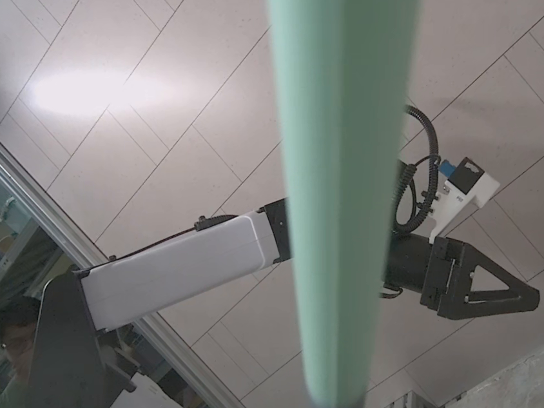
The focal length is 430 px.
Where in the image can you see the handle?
(336, 112)

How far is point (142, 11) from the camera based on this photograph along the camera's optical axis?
0.703 meters

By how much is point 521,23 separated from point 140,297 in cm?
53.5

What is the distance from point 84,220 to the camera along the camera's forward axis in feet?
2.867

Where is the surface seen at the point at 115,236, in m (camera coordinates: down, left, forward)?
(0.054, 0.282, 0.859)

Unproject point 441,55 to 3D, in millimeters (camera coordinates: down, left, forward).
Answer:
(-189, -232, 556)

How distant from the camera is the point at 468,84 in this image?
0.554 m

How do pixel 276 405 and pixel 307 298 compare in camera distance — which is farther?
pixel 276 405

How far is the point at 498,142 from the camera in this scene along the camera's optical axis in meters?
0.560

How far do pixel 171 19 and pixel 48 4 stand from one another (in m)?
0.225

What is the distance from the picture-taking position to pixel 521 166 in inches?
22.02

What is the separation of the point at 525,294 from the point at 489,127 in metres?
0.249

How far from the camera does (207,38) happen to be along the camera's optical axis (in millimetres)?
675

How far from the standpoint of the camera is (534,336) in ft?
2.049

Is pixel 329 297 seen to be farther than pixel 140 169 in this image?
No

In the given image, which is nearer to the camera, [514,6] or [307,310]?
[307,310]

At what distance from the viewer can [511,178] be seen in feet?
1.867

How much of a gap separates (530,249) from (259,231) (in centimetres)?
41.0
